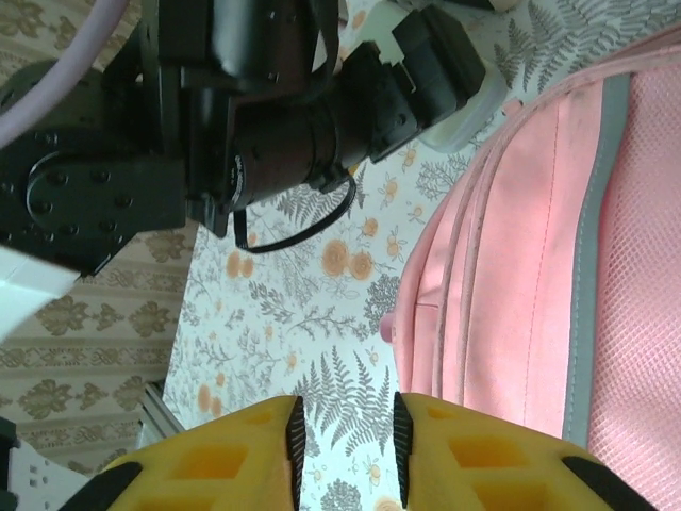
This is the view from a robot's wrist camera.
Operator: Distance the end effector must still advance to draw even with the bag at (572, 362)?
A: 3.6 cm
B: 6.5 cm
C: 2.0 cm
Robot: B: 6.5 cm
Operator: Which direction and how far sideways to align the fingertips with the bag at (572, 362)?
A: left by 9.4 cm
B: right by 9.4 cm
Robot: B: right by 9.4 cm
